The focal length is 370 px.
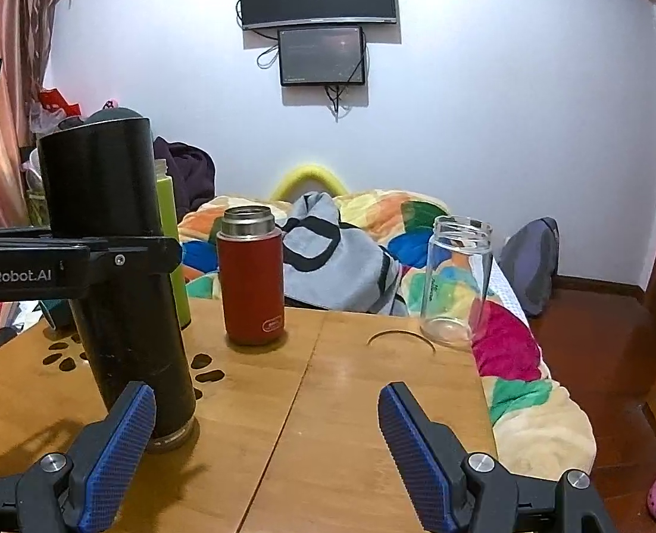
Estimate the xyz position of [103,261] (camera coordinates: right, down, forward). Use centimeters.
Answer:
(-10.2, -0.4, 14.7)

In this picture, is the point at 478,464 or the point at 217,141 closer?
the point at 478,464

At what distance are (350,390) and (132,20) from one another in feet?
7.297

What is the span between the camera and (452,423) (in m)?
0.256

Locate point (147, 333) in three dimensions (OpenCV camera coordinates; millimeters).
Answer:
(-96, 35, 177)

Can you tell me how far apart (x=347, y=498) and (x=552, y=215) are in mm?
1985

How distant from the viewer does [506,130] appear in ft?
5.217

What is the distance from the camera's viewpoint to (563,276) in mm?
1823

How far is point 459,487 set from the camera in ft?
0.226

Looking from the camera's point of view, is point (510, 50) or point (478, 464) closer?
point (478, 464)

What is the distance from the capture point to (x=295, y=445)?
0.753ft

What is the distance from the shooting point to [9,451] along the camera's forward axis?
0.560ft

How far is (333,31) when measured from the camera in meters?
1.464

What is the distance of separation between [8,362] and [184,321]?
213mm

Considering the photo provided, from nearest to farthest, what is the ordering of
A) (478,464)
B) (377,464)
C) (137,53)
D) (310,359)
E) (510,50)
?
(478,464), (377,464), (310,359), (510,50), (137,53)

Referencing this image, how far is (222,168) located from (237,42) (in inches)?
27.18

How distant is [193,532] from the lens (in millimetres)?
155

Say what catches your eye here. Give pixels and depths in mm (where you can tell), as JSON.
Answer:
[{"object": "colourful quilt", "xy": [391, 233], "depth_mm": 944}, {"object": "wooden table", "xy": [330, 436], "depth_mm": 240}, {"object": "clear glass", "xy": [456, 280]}, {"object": "red flask", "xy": [250, 276], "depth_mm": 323}]
